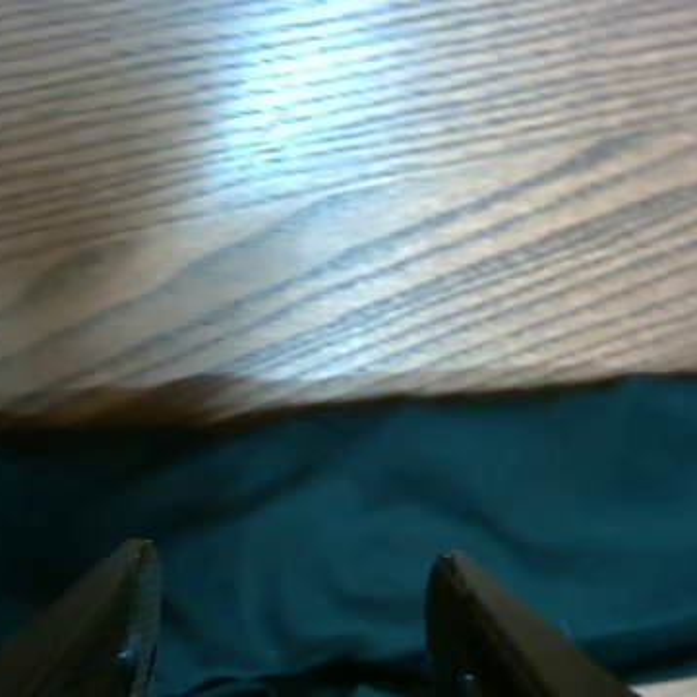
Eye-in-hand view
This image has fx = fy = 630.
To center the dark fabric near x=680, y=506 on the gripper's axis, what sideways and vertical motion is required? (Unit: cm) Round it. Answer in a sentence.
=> The in-plane displacement from the gripper axis to the dark fabric near x=680, y=506 amounts to 16 cm right and 10 cm down.
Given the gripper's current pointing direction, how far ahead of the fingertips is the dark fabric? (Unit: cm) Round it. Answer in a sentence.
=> The approach-axis offset between the TCP and the dark fabric is 13 cm.
